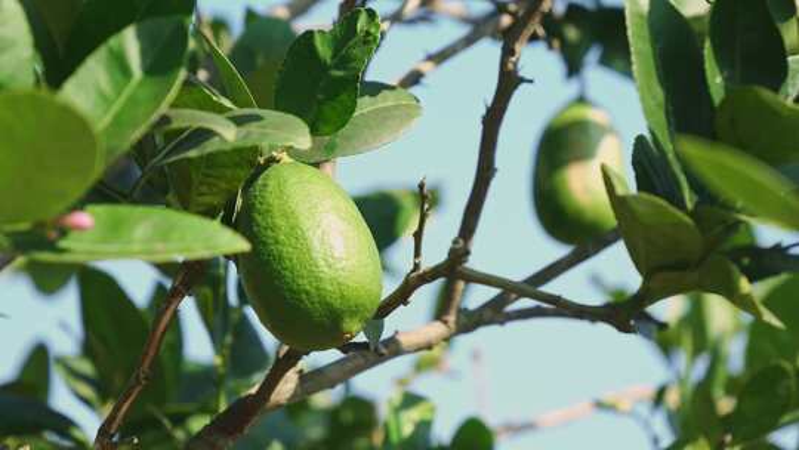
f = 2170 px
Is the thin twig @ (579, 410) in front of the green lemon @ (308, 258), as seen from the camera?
No.
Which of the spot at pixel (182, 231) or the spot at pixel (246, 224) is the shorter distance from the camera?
spot at pixel (182, 231)
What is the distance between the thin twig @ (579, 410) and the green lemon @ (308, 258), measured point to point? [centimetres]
70.9
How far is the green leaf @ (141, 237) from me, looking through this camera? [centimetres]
71.0
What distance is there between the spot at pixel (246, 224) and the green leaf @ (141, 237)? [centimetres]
15.7
